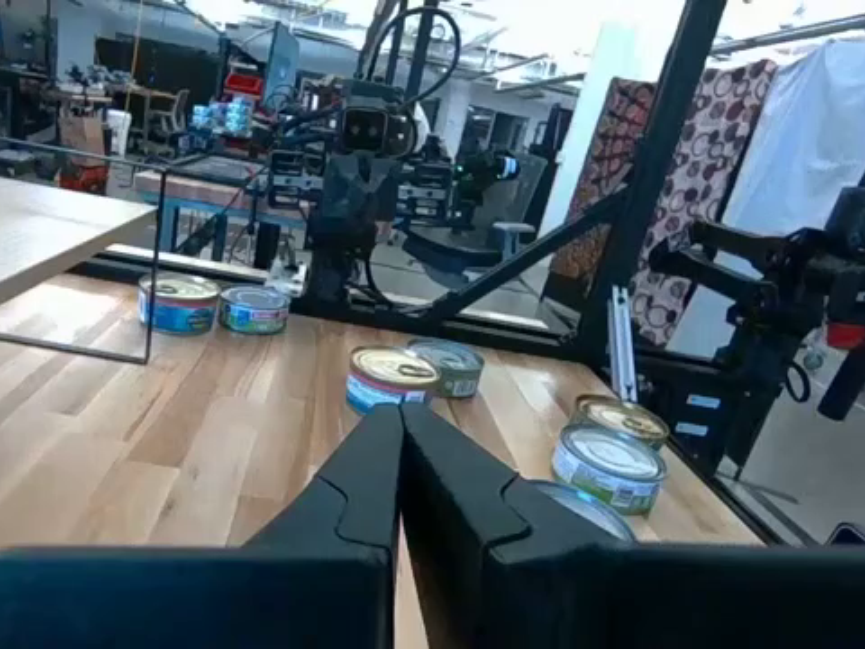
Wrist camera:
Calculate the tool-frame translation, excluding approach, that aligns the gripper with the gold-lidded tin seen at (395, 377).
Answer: Right 3.1 centimetres / down 17.0 centimetres.
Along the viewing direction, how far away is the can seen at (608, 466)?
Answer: 45.2 centimetres.
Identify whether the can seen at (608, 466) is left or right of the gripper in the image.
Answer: Right.
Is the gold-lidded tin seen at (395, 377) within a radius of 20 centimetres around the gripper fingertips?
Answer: No.
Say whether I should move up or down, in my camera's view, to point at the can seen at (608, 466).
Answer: Down.
